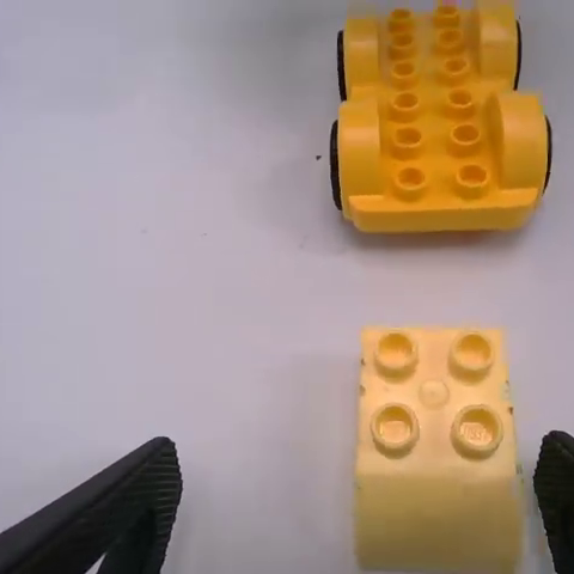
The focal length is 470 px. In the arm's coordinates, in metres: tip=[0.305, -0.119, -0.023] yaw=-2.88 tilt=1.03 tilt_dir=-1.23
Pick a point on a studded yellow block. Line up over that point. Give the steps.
Studded yellow block: pixel (438, 475)
Where the gripper would land: (359, 461)
Offset right in the image: about 0.015 m
Offset up in the image: about -0.004 m
Image right, in the arm's axes = (cos(yaw), sin(yaw)) = (cos(-2.88), sin(-2.88)) = (-0.966, -0.259)
Image up, in the arm's axes = (-sin(yaw), cos(yaw)) = (0.259, -0.966)
Move = offset right * image right + offset up * image up = 0.015 * (-0.966, -0.259) + (-0.004) * (0.259, -0.966) = (-0.016, 0.000) m
Target = tip + move = (0.305, -0.119) + (-0.016, 0.000) = (0.289, -0.119) m
Distance to move = sqrt((-0.016)^2 + 0.000^2) = 0.016 m
Lined up before moving (within 0.02 m)? 0.016 < 0.02, so yes
